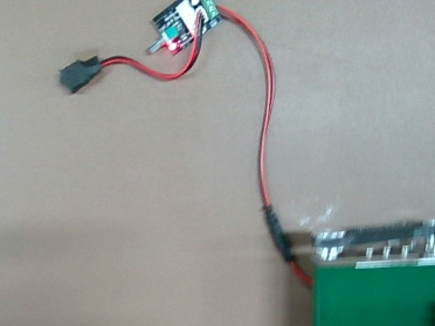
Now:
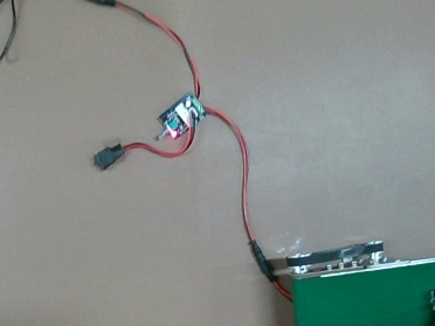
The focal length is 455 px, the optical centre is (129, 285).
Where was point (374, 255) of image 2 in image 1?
[433, 238]
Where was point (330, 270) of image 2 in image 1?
[369, 257]
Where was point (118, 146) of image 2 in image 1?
[94, 60]
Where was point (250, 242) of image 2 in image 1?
[265, 207]
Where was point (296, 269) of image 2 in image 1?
[323, 252]
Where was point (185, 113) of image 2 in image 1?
[190, 16]
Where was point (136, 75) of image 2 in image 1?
out of view
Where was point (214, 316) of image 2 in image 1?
[207, 299]
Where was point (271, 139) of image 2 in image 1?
[310, 63]
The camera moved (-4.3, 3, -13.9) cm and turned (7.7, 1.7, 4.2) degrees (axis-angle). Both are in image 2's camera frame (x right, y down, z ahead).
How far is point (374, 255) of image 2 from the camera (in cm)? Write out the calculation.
Same point in image 1: (433, 238)
Lens distortion: small
Corrected for the turn = (433, 238) rotated by (-7.7, -1.7, -4.2) degrees = (410, 279)
Disparity in x = 410 − 374 = 36 px
Pixels from centre = 410 − 129 = 281 px
Depth = (focal length × move right − pixels from centre × move ahead) / disparity = (455 × (-4.3) − 281 × (-13.9)) / 36 = (-1956.5 − (-3905.9)) / 36 = 1949.4 / 36 = 54.2 cm
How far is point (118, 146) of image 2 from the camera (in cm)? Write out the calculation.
Same point in image 1: (94, 60)
Lens distortion: small
Corrected for the turn = (94, 60) rotated by (-7.7, -1.7, -4.2) degrees = (69, 135)
Disparity in x = 69 − 118 = -49 px
Pixels from centre = 69 − 129 = -60 px
Depth = (focal length × move right − pixels from centre × move ahead) / disparity = (455 × (-4.3) − (-60) × (-13.9)) / (-49) = (-1956.5 − 834) / (-49) = -2790.5 / (-49) = 56.9 cm
